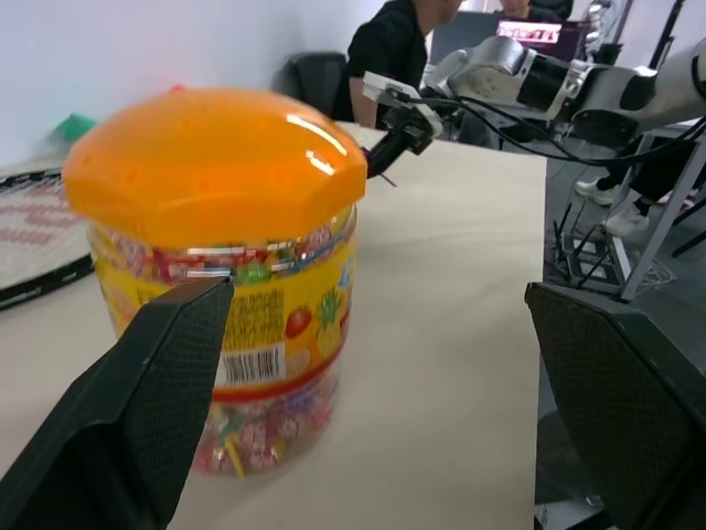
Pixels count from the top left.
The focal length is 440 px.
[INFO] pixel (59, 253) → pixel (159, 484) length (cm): 47
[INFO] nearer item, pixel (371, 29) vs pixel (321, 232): pixel (321, 232)
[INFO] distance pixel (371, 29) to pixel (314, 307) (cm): 112
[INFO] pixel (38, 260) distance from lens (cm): 43
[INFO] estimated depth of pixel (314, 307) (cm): 20
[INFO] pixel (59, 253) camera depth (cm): 45
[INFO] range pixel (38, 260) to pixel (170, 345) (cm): 47
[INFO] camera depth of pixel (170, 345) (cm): 7
